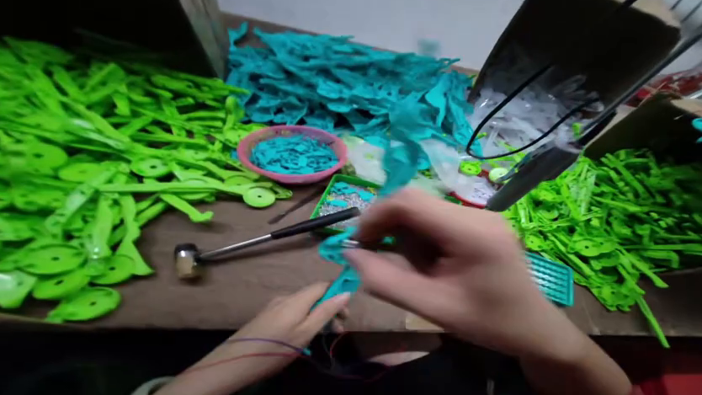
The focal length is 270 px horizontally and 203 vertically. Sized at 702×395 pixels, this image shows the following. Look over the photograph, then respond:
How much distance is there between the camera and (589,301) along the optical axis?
0.379m

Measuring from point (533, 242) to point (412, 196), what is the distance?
0.463 m

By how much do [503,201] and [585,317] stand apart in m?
0.313

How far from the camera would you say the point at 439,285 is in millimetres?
107

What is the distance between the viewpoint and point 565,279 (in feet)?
1.274

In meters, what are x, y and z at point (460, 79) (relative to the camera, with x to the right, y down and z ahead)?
(0.285, -0.405, 0.699)

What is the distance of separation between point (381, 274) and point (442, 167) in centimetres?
41.6

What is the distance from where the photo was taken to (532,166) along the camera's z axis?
0.281 meters

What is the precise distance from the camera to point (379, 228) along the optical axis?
12.1cm

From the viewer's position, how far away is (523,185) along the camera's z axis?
0.308 m

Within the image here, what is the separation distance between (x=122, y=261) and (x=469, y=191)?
51.9cm

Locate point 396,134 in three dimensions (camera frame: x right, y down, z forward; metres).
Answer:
(0.093, -0.163, 0.544)

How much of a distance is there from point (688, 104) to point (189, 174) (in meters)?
0.874

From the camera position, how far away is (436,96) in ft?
1.981

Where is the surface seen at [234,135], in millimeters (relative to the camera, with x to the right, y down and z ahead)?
(-198, -142, 564)

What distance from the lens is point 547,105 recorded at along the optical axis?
0.606m

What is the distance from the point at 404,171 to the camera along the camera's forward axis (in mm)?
269
